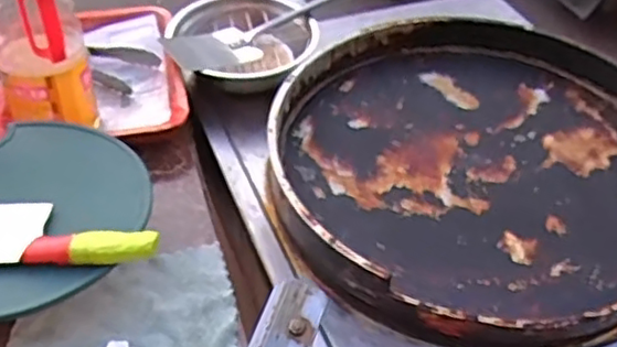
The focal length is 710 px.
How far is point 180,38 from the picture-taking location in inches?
42.76

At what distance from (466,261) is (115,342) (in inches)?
15.93

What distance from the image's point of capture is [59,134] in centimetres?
85.6

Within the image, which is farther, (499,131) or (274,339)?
(499,131)

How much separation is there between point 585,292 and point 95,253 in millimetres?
534

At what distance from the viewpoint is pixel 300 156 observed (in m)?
0.948

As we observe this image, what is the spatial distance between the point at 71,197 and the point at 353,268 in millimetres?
318

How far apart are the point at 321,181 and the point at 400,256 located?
0.498 ft

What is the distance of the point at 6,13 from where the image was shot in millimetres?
856

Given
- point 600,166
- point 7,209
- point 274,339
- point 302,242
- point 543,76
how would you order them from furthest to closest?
point 543,76 → point 600,166 → point 302,242 → point 7,209 → point 274,339

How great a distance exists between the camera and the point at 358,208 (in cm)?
88.8

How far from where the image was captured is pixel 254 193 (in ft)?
3.111

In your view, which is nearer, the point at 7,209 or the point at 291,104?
the point at 7,209

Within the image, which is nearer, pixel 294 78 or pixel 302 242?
pixel 302 242

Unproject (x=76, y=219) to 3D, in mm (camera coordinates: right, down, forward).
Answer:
(-246, 49, 750)

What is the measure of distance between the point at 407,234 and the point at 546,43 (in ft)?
1.470

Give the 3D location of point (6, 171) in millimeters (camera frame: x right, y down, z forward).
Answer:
(-347, -2, 812)

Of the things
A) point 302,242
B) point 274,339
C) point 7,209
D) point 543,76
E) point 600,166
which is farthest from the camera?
point 543,76

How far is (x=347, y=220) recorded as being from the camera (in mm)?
869

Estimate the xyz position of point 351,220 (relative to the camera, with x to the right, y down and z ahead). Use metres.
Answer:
(0.053, 0.059, 0.868)

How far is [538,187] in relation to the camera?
92.2 centimetres

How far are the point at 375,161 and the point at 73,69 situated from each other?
410mm

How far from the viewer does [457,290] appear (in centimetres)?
79.3
